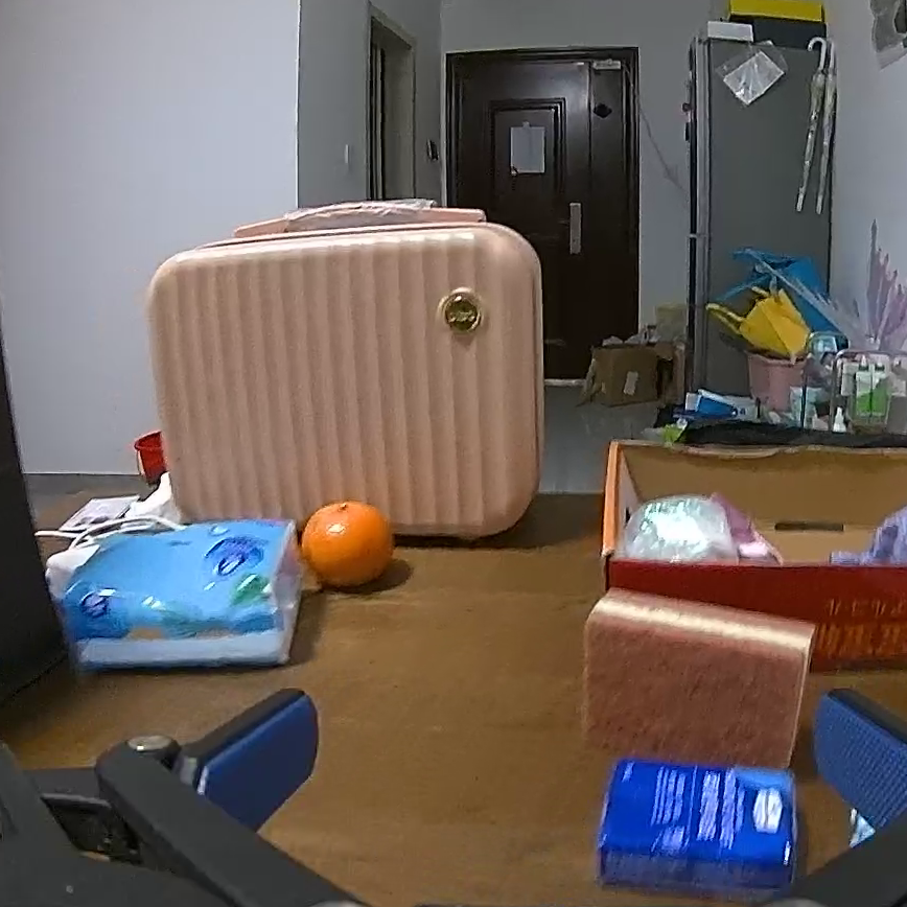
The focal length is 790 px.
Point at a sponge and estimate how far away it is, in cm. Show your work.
Position in the image: (694, 677)
Edges: (583, 670), (807, 688)
Size in pixels = √((807 − 583)² + (688 − 670)²) = 225 px
True size ≈ 10.0 cm
Depth = focal length × true size ÷ size in pixels = 790 × 10.0 ÷ 225 = 35.1 cm
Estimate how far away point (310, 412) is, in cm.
55.0
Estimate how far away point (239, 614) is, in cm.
40.4
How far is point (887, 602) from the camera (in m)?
0.39
